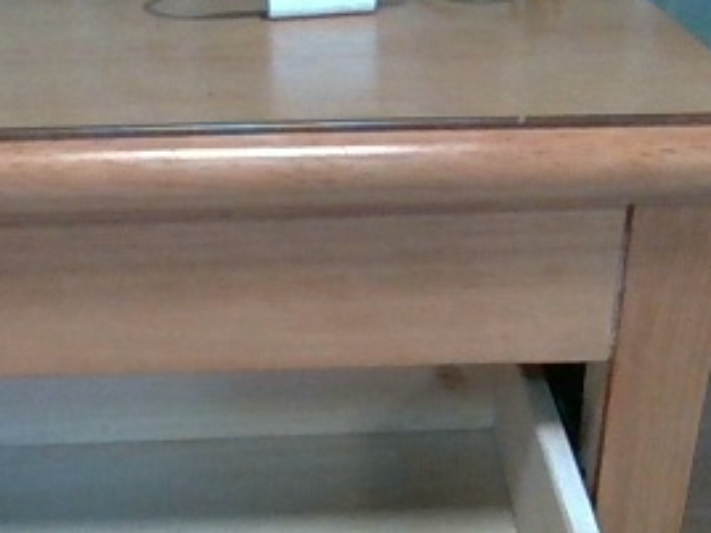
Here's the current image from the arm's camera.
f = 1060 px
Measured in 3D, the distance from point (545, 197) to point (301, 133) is 3.1 inches.
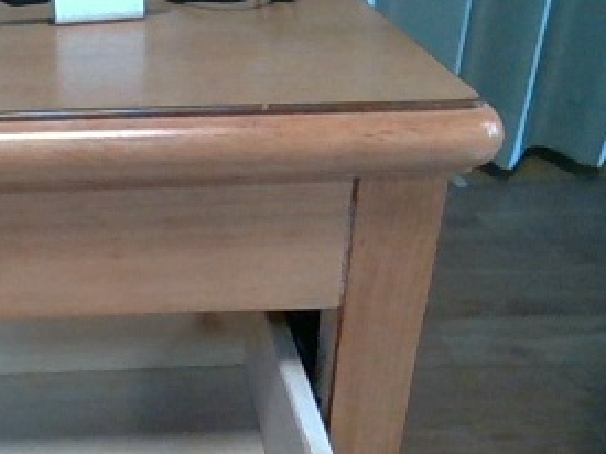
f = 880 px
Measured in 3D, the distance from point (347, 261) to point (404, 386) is 2.9 inches.
